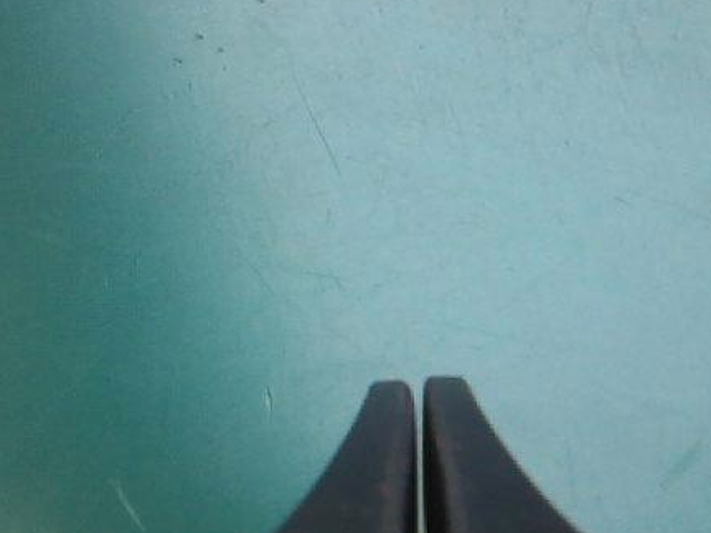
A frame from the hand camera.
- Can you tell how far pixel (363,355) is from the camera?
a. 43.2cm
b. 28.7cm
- b
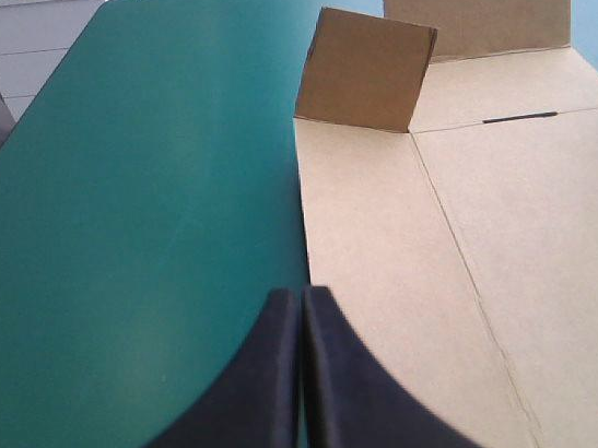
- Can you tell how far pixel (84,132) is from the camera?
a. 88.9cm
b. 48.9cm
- b
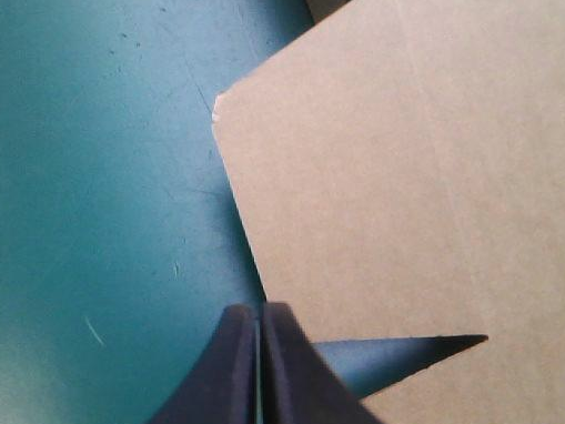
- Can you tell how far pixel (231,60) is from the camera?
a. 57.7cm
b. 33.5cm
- b
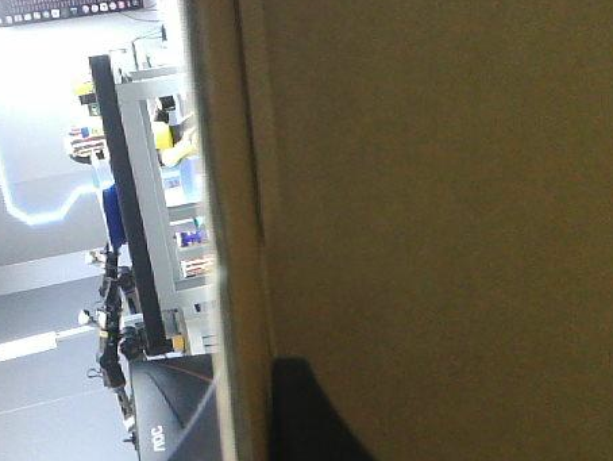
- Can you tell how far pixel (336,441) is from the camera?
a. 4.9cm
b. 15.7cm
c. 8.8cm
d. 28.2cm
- c
